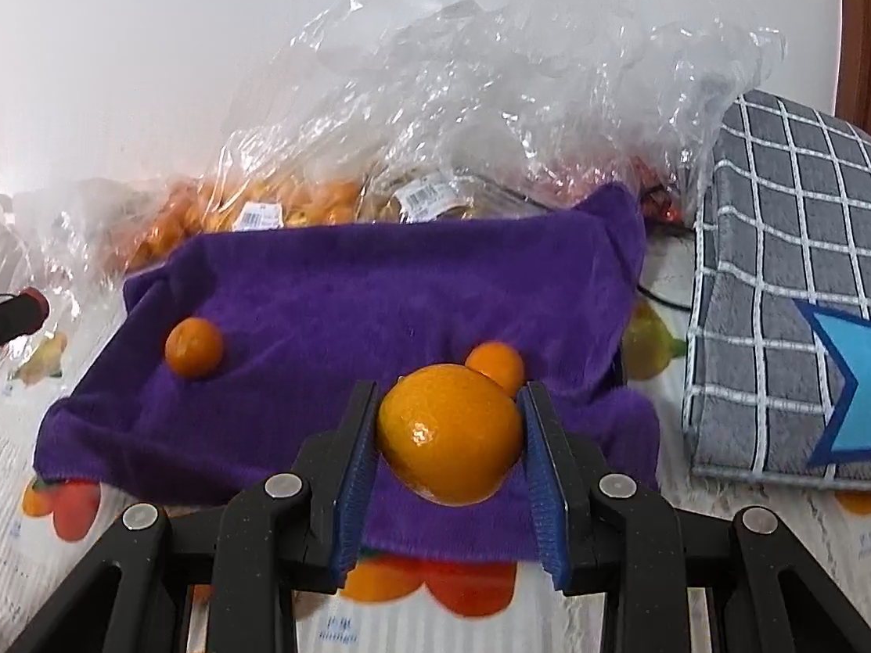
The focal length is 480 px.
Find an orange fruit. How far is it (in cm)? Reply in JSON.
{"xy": [447, 426], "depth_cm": 9.9}
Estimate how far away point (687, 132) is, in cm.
27.3
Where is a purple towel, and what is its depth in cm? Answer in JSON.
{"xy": [316, 310], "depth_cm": 33.2}
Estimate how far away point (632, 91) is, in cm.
28.6
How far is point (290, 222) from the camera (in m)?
0.387
